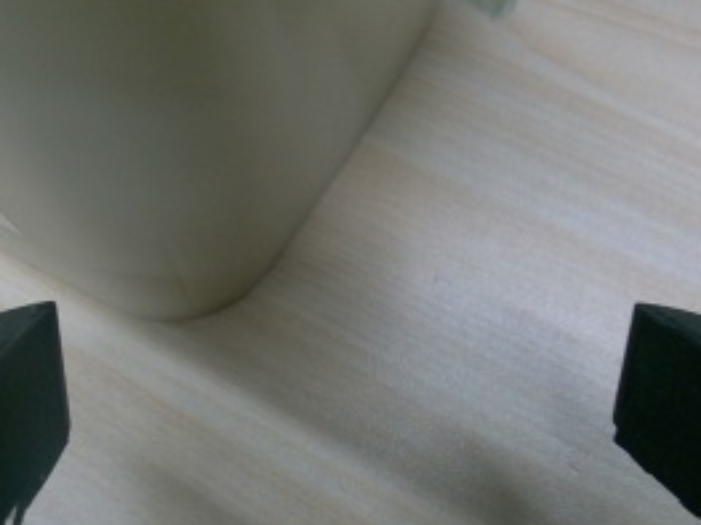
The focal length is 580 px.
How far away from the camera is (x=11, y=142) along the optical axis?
7.5cm

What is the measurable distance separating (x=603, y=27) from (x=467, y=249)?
3.49 inches

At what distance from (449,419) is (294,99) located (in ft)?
0.23

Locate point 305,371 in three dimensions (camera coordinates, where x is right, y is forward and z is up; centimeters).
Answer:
(-1.0, 12.4, -2.3)

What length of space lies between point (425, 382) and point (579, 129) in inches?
3.27

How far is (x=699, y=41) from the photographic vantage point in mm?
179

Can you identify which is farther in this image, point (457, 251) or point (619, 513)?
point (457, 251)

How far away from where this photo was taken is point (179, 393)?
0.12m

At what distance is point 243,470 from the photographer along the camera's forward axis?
0.11 meters

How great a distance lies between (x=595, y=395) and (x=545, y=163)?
0.06 m

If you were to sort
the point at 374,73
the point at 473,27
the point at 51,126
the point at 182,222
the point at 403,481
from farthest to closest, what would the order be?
1. the point at 473,27
2. the point at 374,73
3. the point at 403,481
4. the point at 182,222
5. the point at 51,126

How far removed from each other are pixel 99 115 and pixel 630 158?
0.14 m

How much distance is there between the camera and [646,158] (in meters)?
0.16

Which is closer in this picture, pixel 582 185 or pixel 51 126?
pixel 51 126

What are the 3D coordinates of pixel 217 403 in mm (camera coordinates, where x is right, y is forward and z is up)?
(-28, 119, -30)

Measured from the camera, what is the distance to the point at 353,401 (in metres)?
0.12

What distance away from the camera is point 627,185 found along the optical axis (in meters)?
0.15

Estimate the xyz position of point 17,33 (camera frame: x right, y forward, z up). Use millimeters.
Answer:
(-35, 58, 24)

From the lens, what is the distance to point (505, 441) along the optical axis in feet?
0.40

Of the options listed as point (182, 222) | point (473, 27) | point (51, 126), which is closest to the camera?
point (51, 126)

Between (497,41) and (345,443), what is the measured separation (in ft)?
0.40

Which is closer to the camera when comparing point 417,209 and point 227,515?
point 227,515

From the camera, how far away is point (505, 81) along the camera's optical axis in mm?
167
